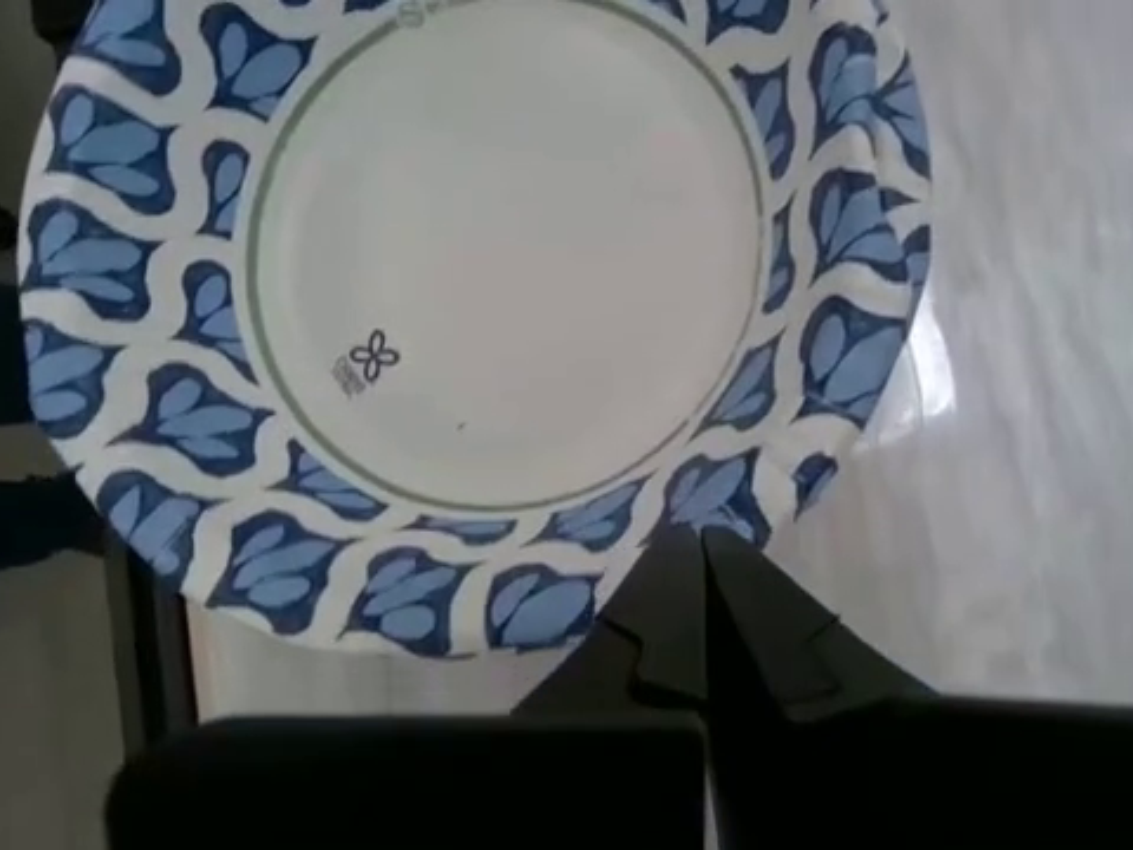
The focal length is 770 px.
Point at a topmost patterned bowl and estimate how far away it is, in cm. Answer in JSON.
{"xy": [475, 256], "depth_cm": 17.8}
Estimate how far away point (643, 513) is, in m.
0.143
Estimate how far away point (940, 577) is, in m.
0.150
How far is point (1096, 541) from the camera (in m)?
0.147
